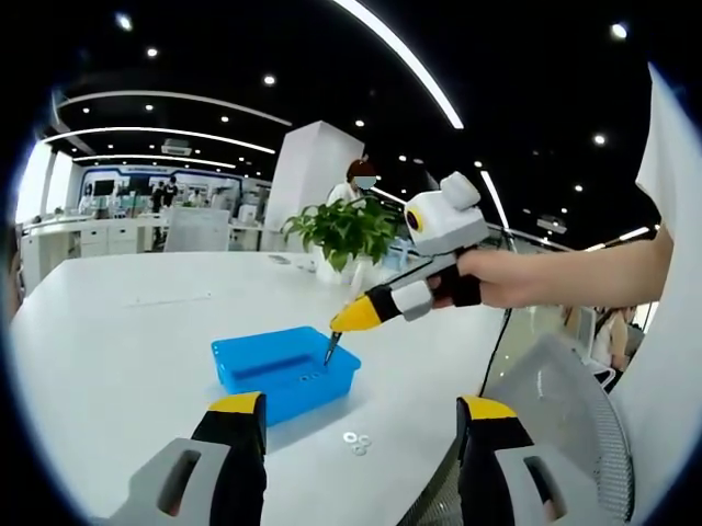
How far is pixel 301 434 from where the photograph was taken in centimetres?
21.4

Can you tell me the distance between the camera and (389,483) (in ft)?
0.552

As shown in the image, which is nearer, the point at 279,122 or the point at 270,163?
the point at 279,122

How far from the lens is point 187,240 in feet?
4.038

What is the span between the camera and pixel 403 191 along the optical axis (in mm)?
4940

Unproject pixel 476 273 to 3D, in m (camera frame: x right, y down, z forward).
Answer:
(0.108, -0.013, 0.202)

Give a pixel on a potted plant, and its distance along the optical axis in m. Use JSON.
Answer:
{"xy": [346, 232], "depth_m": 0.711}

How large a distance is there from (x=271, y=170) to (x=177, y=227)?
416.9cm

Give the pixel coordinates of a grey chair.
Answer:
(561, 406)

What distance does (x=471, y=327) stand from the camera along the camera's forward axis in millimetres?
704

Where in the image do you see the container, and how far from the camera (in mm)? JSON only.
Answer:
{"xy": [283, 369], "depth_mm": 315}

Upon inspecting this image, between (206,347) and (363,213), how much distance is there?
649mm

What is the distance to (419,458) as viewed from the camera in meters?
0.206

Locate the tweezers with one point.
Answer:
(330, 349)

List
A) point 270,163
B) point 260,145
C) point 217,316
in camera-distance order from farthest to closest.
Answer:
point 270,163 > point 260,145 > point 217,316

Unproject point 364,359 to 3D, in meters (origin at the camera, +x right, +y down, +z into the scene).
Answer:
(0.002, 0.132, 0.402)

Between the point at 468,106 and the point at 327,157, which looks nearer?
the point at 468,106

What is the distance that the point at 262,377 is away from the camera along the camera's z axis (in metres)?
0.284

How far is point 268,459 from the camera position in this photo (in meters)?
0.167

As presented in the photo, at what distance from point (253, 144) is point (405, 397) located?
17.461 feet

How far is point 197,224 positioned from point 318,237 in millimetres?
1162
